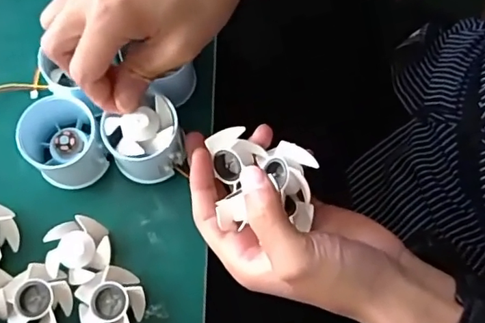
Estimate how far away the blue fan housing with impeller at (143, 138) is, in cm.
35.8
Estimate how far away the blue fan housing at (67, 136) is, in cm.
36.3
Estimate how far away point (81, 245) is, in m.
0.35
